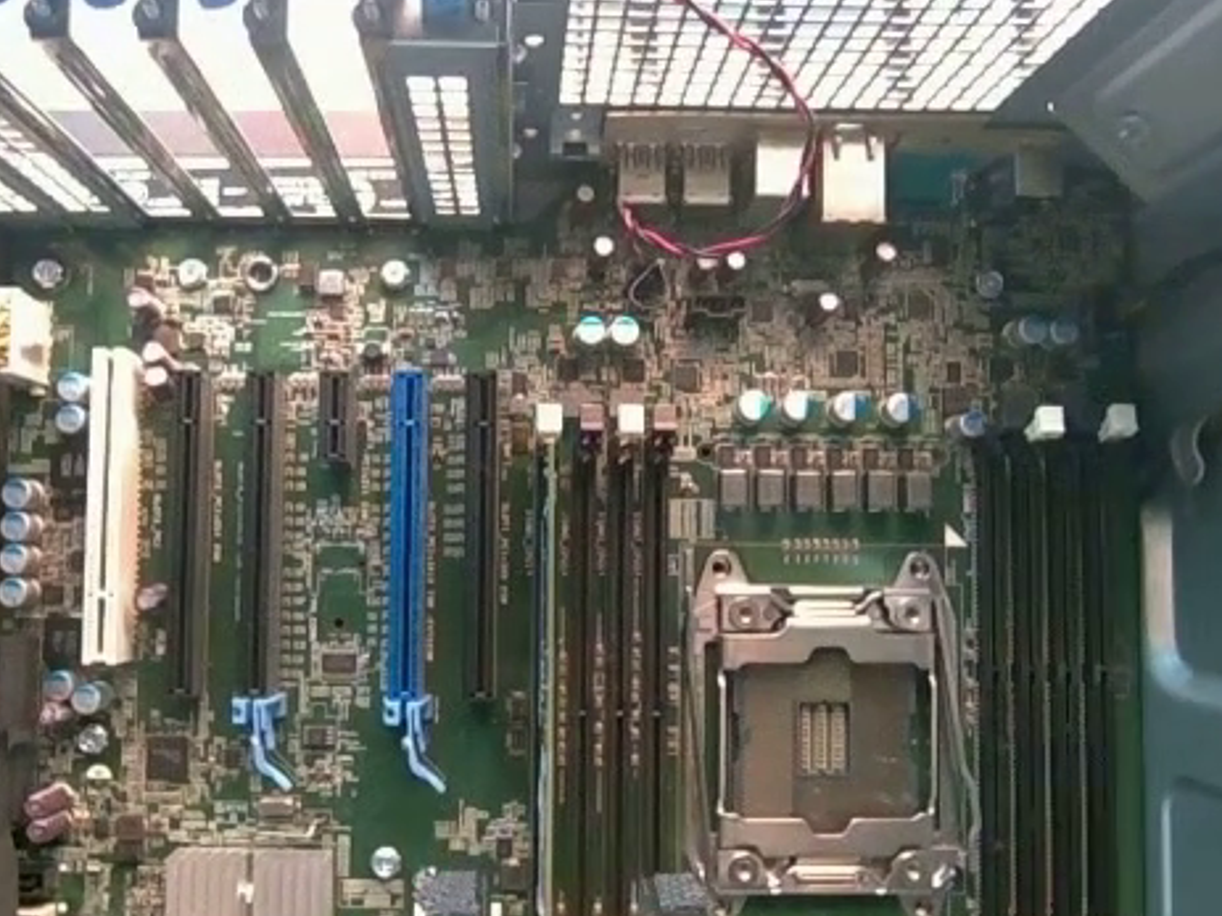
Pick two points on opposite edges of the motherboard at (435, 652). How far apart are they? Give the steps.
True size ≈ 30.7 cm
Endpoints: (49, 669), (1133, 624)
Size in pixels = √((1133 − 49)² + (669 − 624)²) = 1085 px
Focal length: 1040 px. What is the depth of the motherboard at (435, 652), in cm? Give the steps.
Depth = focal length × true size ÷ size in pixels = 1040 × 30.7 ÷ 1085 = 29.4 cm
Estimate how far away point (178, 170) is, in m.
0.26
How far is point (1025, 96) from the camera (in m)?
0.26
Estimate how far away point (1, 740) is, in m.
0.27
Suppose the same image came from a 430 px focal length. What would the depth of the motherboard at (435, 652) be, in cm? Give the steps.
Depth = focal length × true size ÷ size in pixels = 430 × 30.7 ÷ 1085 = 12.2 cm
